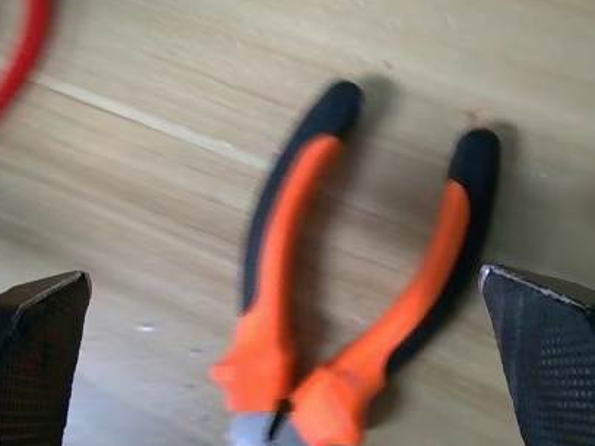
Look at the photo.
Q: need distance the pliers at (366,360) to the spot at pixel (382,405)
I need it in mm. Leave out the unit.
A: 16
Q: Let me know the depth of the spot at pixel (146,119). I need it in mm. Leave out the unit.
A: 172
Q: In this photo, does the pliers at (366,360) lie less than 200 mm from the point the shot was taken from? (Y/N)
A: Y.
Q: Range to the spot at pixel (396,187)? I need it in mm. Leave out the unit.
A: 159
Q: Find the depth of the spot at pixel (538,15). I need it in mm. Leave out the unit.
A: 159
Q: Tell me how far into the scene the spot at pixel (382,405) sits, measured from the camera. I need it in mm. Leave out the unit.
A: 152
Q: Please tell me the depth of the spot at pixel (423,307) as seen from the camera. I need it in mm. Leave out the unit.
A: 148
